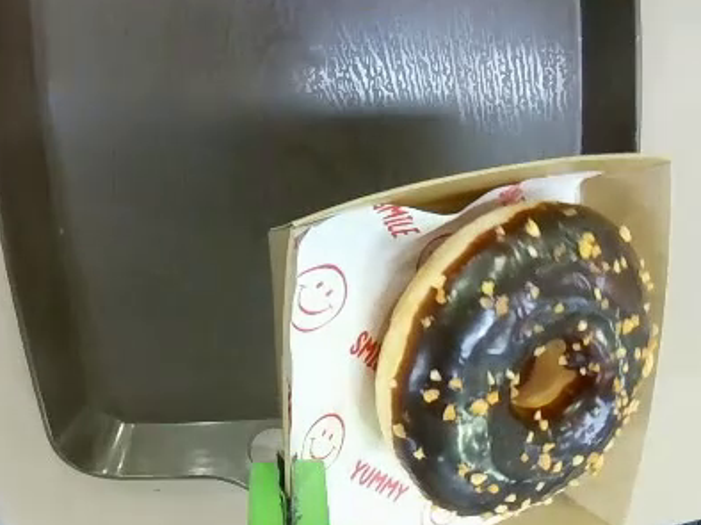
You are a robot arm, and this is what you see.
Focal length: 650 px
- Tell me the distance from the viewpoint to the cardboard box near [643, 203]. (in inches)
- Roughly 7.4 in.
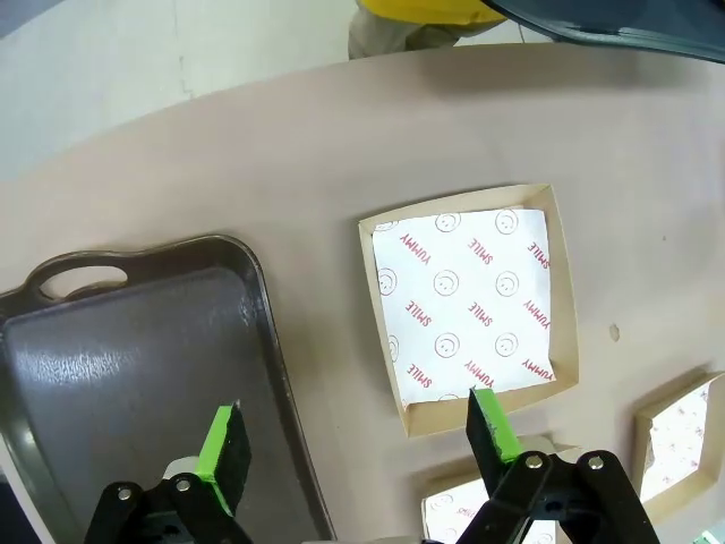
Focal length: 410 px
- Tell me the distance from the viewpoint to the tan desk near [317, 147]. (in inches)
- Roughly 10.5 in.
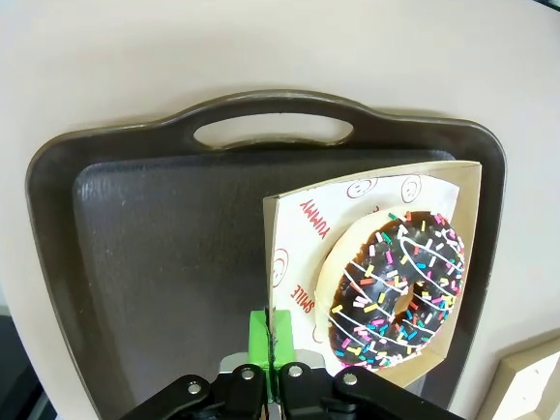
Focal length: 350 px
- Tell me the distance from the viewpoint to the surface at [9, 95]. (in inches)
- Roughly 6.7 in.
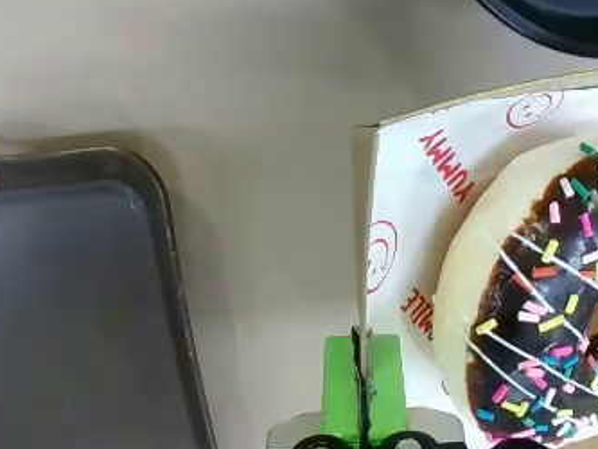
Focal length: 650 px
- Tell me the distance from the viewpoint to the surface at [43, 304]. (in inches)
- Roughly 13.7 in.
